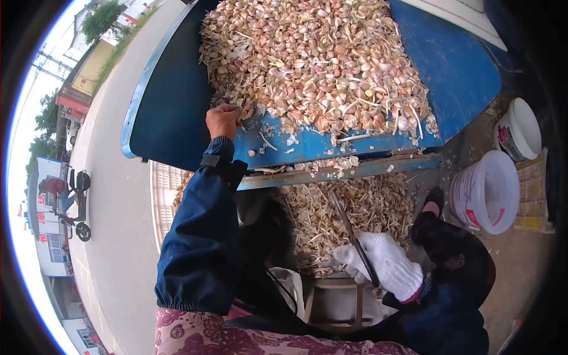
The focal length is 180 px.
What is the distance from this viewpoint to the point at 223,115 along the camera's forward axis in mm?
350

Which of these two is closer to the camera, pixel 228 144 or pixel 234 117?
pixel 228 144

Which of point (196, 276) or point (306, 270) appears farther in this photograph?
point (306, 270)

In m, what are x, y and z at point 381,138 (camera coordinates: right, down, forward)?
(0.206, -0.090, 0.337)

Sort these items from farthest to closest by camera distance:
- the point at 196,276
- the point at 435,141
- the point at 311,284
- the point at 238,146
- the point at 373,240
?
the point at 311,284
the point at 238,146
the point at 435,141
the point at 373,240
the point at 196,276

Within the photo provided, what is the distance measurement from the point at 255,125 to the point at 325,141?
0.19m

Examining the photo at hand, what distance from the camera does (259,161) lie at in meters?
0.43

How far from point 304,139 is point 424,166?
284 millimetres

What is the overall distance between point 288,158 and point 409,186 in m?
0.55

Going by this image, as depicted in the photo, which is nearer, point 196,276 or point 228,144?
point 196,276

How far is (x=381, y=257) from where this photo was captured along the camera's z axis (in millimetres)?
206

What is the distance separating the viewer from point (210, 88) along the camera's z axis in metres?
0.51

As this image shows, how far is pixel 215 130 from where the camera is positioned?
1.119 feet

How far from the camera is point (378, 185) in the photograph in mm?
630

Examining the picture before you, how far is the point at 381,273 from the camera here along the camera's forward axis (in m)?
0.19

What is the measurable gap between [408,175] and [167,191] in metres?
1.10

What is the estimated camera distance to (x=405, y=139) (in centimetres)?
32.2

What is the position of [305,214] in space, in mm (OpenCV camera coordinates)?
(83, 129, 689)

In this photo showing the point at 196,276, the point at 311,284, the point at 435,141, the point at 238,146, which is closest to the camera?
the point at 196,276

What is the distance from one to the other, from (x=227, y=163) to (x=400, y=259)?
13.53 inches

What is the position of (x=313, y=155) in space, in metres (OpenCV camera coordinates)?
(0.063, -0.055, 0.384)

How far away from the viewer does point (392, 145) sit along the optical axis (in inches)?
12.98

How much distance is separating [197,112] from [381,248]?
0.57 metres
